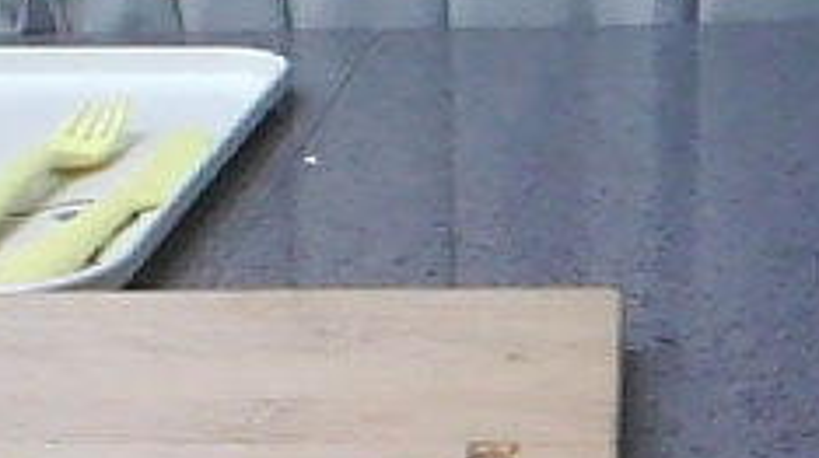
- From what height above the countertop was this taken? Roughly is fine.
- The camera is at 163 mm.
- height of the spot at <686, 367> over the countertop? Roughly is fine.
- It's 0 mm up.
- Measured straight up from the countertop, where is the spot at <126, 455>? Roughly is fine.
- Its height is 16 mm.
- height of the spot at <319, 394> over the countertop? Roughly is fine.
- Its height is 16 mm.
